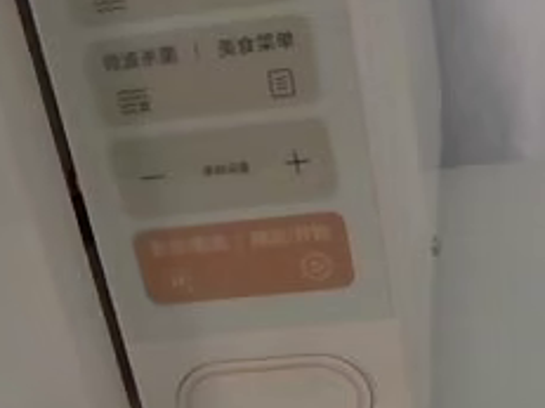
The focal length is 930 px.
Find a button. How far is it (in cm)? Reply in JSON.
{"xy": [279, 402], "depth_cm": 26.7}
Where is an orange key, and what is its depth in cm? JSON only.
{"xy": [239, 260], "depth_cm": 25.0}
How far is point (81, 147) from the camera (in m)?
0.241
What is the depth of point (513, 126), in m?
0.593
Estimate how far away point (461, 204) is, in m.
0.476
